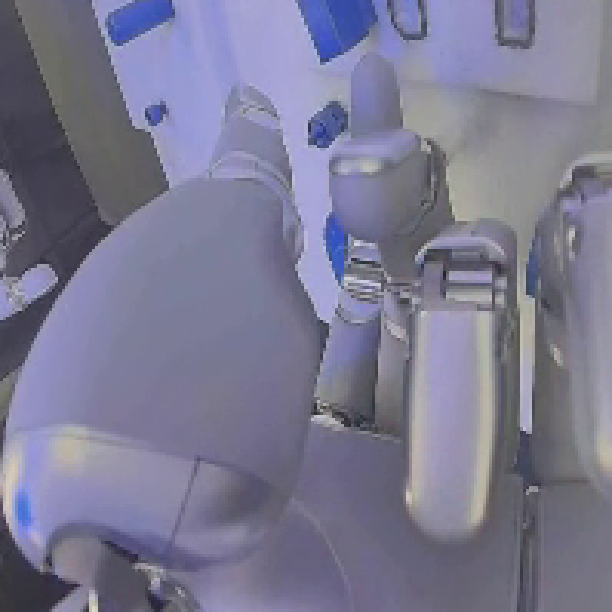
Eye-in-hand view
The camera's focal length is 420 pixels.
Which is further into the scene, the spot at (149, 176) or the spot at (330, 47)? Answer: That's the spot at (149, 176).
How far away does the spot at (44, 164) sit from the point where this was shot? No need to be exact. Answer: The spot at (44, 164) sits about 41 inches away.
What depth would a depth sensor at the camera report for the spot at (29, 152)? No need to be exact. Answer: Looks like 39 inches.
Tell me how far into the scene the spot at (10, 373) sits, measured from the camera. No need to be exact. Answer: Around 45 inches.
Is distance camera to the spot at (607, 32) smaller than 2 inches? Answer: no
